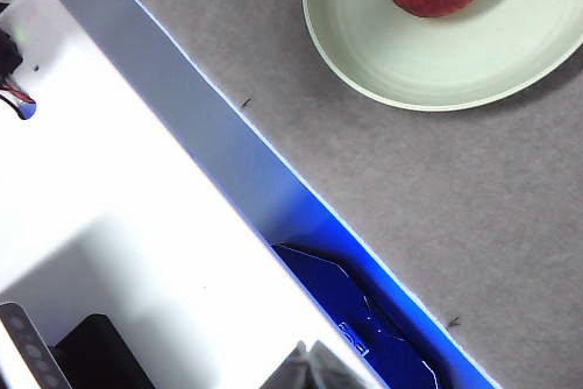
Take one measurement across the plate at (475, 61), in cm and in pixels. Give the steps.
True span: about 16.8 cm
Opposite edges: (314, 46), (580, 46)
Span in the image = 580 - 314 = 266 px
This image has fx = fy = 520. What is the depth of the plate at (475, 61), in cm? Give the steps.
Depth = focal length * true span / span in the image = 520 * 16.8 / 266 = 32.8 cm
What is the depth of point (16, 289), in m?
0.421
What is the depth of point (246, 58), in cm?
39.7
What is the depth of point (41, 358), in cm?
27.0
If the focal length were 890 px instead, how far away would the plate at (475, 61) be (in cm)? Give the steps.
Depth = focal length * true span / span in the image = 890 * 16.8 / 266 = 56.2 cm
